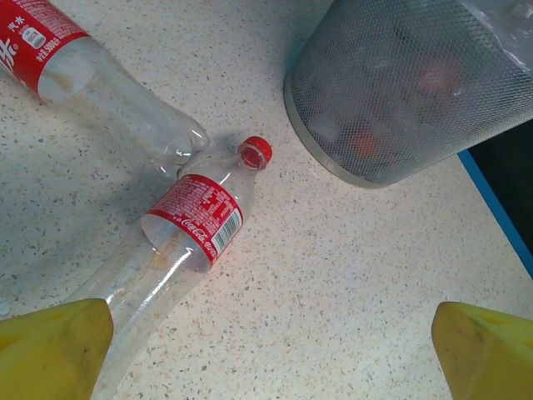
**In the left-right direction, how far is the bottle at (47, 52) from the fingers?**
Left: 15.4 cm

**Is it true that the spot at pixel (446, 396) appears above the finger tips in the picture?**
No

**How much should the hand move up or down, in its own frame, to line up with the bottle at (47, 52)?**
Up: 6.3 cm

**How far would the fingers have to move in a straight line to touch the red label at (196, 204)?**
14.3 cm

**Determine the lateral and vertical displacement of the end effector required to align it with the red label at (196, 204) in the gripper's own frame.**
Left: 5.2 cm and down: 3.2 cm

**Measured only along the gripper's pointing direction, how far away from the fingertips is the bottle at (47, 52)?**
17.1 cm

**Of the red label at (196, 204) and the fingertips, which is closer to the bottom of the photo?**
The fingertips

